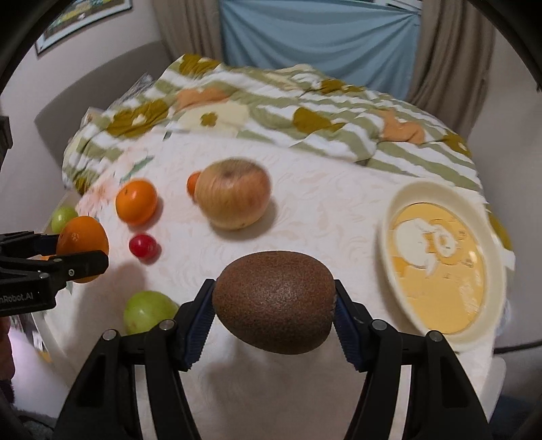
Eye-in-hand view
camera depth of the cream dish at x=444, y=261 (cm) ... 17.2
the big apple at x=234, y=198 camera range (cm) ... 16.6
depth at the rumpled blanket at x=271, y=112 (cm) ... 63.7
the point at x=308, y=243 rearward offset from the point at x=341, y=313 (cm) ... 11.3
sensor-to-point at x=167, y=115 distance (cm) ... 76.3
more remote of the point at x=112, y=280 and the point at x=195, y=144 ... point at x=195, y=144
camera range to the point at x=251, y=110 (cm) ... 63.5
